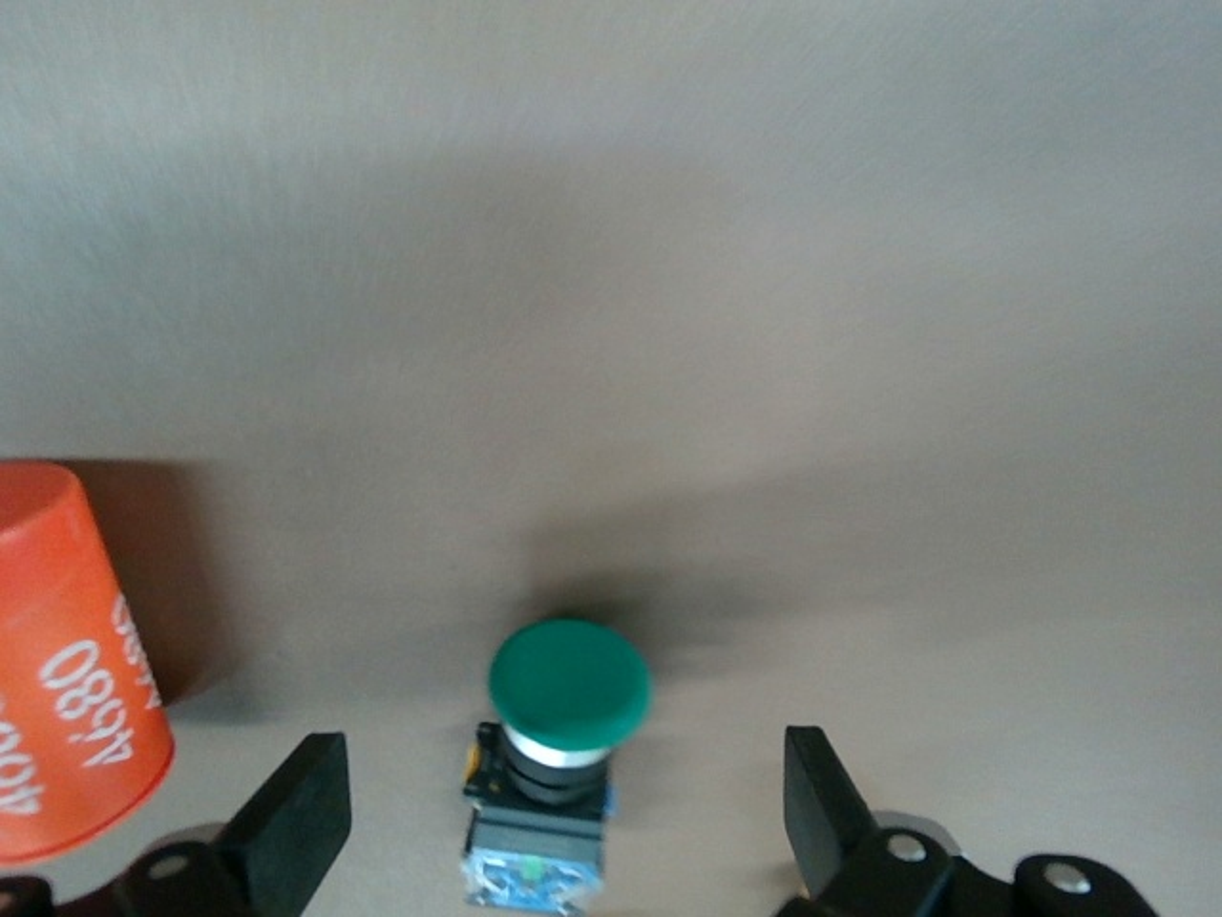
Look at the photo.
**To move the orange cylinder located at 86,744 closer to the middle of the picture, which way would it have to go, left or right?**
Right

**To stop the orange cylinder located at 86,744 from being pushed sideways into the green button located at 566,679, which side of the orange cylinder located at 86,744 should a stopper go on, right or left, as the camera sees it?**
Right

